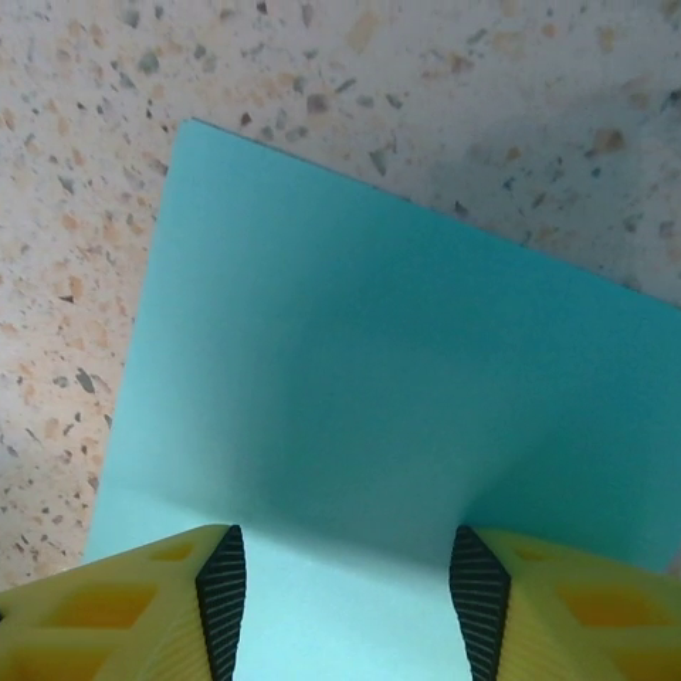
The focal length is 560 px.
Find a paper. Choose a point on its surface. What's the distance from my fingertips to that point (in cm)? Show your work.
Where the fingertips would meet: pixel (352, 552), depth ≈ 9.3 cm
Paper: pixel (362, 375), depth ≈ 9.0 cm
Forward = object depth - fingertip depth = 9.0 - 9.3 = -0.3 cm
Right of the fingertips ≈ 0.2 cm
Down from the fingertips ≈ -3.0 cm
Total distance = √(forward² + right² + down²) = √((-0.3)² + 0.2² + (-3.0)²) = 3.0 cm
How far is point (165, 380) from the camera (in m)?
0.101
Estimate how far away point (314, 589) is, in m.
0.103
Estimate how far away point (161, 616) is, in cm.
6.2
